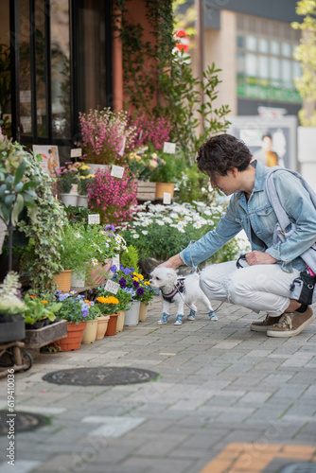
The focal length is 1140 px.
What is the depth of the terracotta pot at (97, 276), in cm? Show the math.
Edges: (85, 275), (107, 275)
True size ≈ 19.2 cm
Apparent size = 107 - 85 = 22 px
Depth = focal length · true size / apparent size = 1140 · 19.2 / 22 = 994.9 cm
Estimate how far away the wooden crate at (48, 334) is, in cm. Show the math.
Edges: (24, 341), (67, 329)
True size ≈ 30.2 cm
Apparent size = √((67 - 24)² + (341 - 329)²) = 45 px
Depth = focal length · true size / apparent size = 1140 · 30.2 / 45 = 765.1 cm
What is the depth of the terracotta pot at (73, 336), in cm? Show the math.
Edges: (68, 322), (68, 351)
True size ≈ 22.2 cm
Apparent size = 351 - 322 = 29 px
Depth = focal length · true size / apparent size = 1140 · 22.2 / 29 = 872.7 cm
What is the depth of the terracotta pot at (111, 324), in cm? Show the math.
Edges: (113, 314), (111, 335)
True size ≈ 18.6 cm
Apparent size = √((113 - 111)² + (335 - 314)²) = 21 px
Depth = focal length · true size / apparent size = 1140 · 18.6 / 21 = 1009.7 cm
